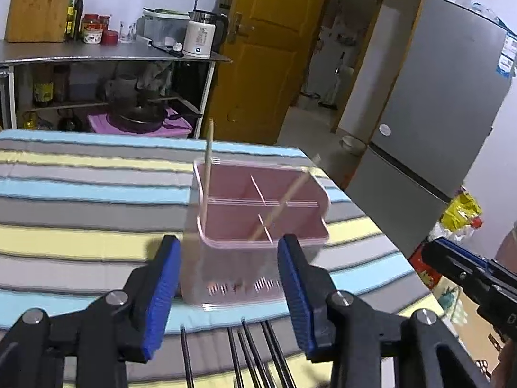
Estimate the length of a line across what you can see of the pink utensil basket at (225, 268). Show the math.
Physical size: about 16.6 cm
Edge pixels: (251, 302), (260, 163)
Size in the image = sqrt((260 - 251)^2 + (302 - 163)^2) = 139 px
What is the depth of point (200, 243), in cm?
25.9
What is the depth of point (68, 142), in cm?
53.6
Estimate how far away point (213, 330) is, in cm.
28.2
